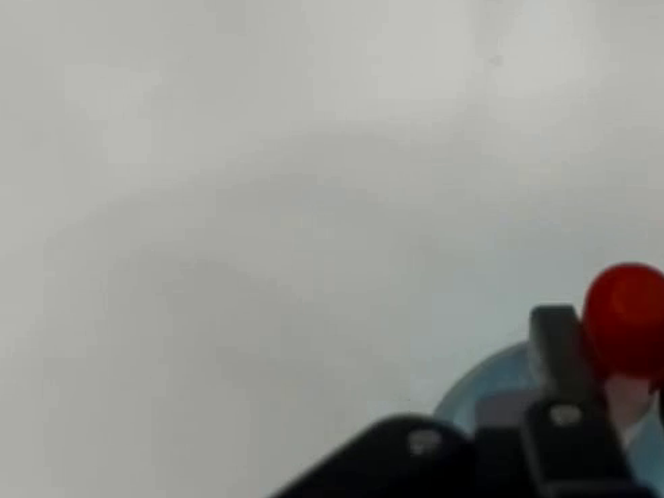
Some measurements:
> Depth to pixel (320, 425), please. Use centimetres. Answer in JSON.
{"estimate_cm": 41.2}
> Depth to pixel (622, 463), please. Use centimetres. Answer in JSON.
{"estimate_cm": 11.3}
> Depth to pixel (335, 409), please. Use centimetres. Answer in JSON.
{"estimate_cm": 41.0}
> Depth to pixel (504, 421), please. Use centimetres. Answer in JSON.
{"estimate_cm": 14.0}
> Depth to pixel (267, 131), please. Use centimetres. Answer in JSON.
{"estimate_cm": 40.6}
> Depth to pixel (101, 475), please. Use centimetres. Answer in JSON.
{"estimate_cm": 43.1}
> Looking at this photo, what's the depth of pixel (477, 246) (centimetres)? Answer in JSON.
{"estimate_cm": 39.4}
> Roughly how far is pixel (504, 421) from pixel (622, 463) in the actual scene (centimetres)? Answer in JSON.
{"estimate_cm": 2.8}
